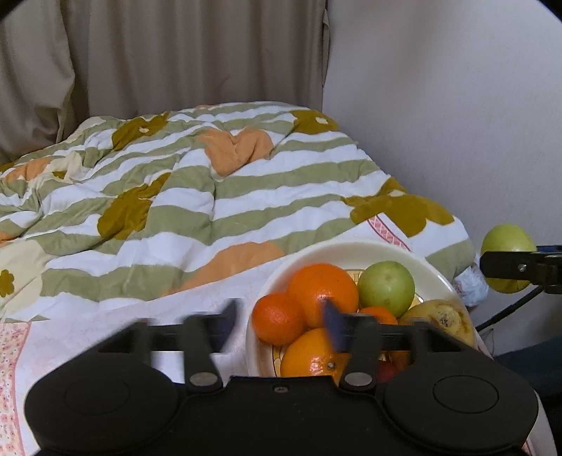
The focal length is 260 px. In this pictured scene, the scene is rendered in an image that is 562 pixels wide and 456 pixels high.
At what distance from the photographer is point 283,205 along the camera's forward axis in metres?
0.59

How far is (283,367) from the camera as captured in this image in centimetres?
15.9

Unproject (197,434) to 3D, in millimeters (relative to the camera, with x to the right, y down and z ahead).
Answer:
(-18, 40, 43)

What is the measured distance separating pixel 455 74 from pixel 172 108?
3.732ft

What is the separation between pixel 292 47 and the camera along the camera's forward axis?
0.98m

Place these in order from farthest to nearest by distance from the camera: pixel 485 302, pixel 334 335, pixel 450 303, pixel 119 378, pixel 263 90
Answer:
pixel 263 90 → pixel 485 302 → pixel 450 303 → pixel 334 335 → pixel 119 378

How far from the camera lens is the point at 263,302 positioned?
173mm

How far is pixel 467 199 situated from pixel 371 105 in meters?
0.50

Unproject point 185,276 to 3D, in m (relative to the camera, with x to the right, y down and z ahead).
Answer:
(-0.166, 0.055, 0.435)

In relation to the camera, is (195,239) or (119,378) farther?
(195,239)

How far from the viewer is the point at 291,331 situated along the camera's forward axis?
0.551ft

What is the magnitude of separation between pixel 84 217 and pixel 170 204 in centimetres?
24.7

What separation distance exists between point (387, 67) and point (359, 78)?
0.16 m

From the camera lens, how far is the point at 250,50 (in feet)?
3.09

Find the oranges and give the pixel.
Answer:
(321, 295)

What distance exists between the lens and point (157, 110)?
1.01 metres

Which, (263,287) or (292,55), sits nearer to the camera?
(263,287)

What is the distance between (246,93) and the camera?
3.669 feet
